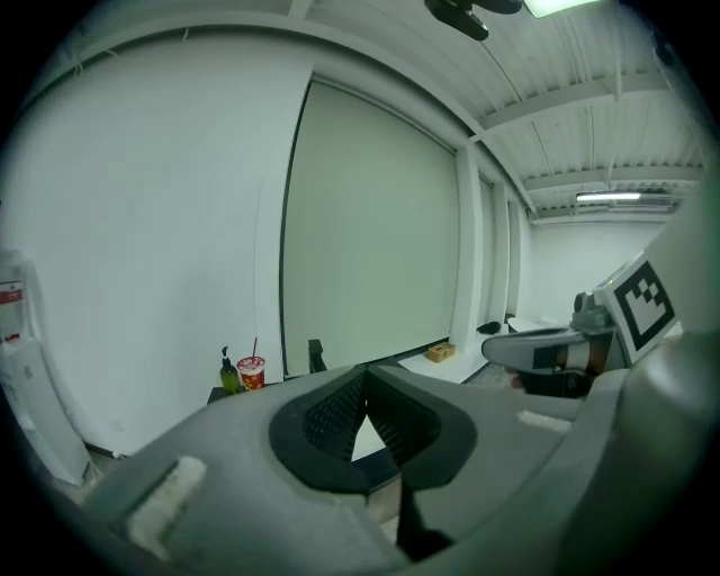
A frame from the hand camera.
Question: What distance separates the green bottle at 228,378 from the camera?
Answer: About 39.2 cm

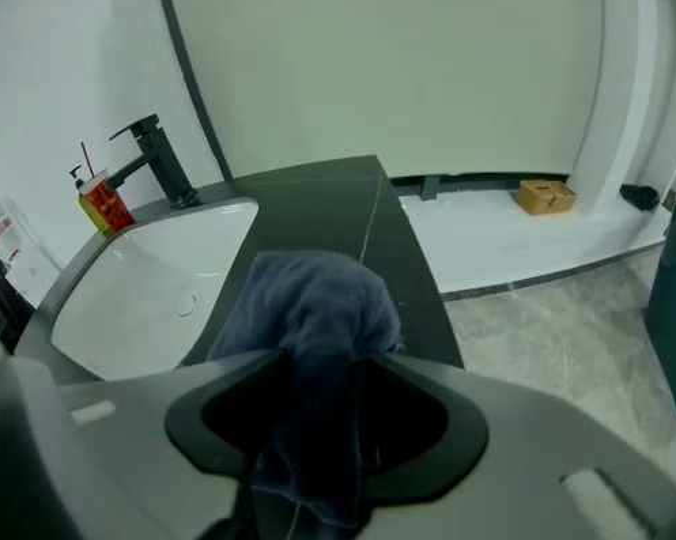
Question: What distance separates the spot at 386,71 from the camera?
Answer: About 39.1 cm

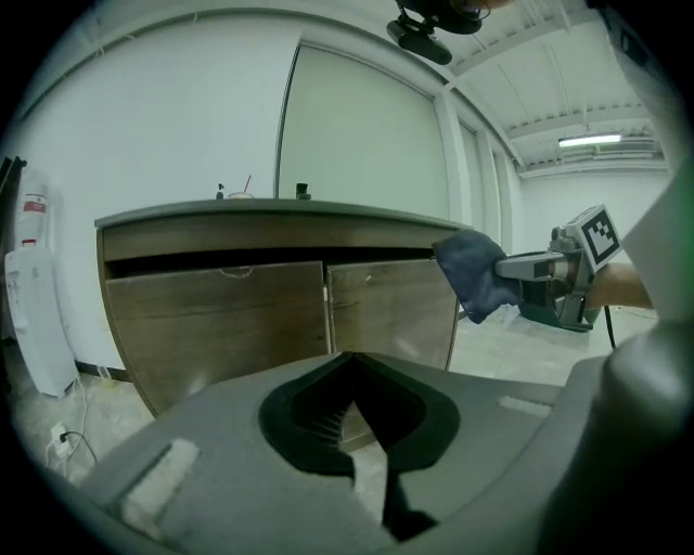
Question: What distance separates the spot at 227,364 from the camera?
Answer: About 20.3 cm

